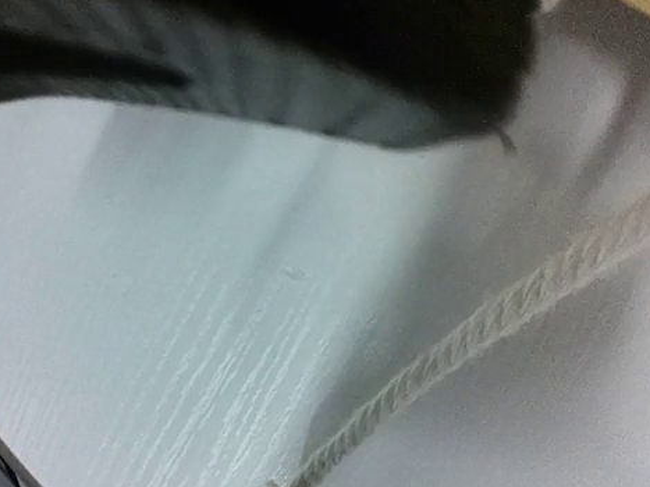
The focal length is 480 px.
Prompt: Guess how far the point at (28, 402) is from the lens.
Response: 5.2 inches.

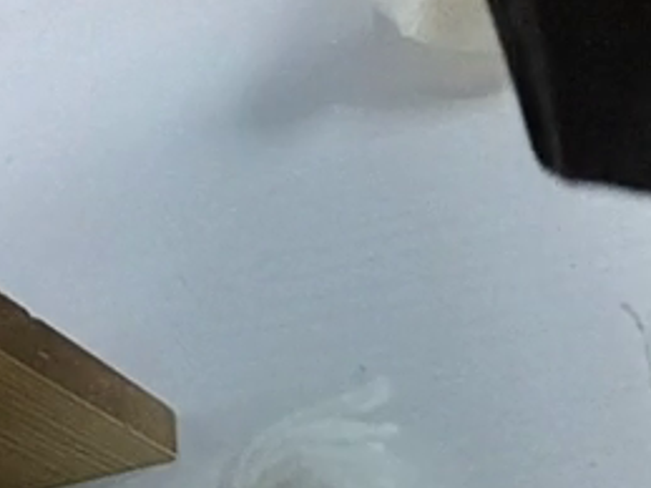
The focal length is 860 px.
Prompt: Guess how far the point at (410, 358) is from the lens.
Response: 5.6 inches.

